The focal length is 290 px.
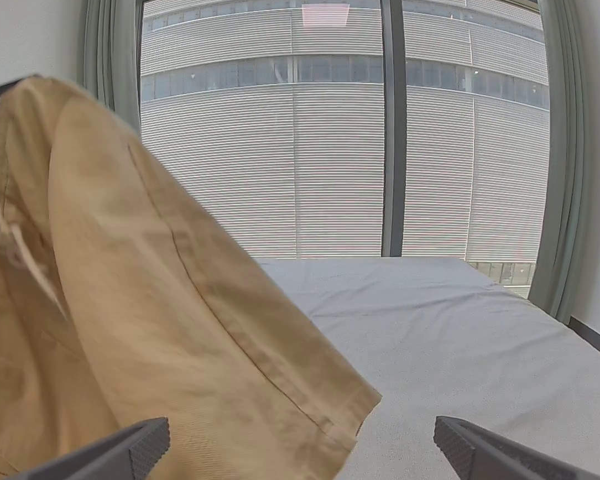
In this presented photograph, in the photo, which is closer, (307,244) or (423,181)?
(423,181)

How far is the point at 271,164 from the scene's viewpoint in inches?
59.55

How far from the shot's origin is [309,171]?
1520mm

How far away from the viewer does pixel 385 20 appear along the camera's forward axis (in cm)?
132.3

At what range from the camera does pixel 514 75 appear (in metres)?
1.281

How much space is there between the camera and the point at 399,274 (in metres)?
1.160

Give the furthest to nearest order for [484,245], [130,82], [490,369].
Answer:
[484,245]
[130,82]
[490,369]

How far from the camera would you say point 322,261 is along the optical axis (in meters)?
1.373

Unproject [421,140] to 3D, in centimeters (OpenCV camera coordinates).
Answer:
(61.5, -51.9, 138.0)

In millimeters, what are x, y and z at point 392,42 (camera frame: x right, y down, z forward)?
(458, -1008, 1279)

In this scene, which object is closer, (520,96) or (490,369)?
(490,369)

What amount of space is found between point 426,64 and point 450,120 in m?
0.317

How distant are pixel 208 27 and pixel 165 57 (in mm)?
293

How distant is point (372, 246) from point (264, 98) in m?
0.995

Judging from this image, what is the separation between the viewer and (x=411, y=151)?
1391 mm

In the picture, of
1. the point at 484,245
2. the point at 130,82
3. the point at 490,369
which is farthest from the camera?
the point at 484,245

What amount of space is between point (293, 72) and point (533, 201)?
150.8cm

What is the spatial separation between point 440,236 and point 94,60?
2.092 meters

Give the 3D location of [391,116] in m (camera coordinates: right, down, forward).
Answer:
(0.456, -0.627, 1.368)

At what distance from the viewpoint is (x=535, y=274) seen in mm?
1343

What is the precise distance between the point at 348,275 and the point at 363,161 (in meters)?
0.686

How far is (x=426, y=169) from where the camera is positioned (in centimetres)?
140.3
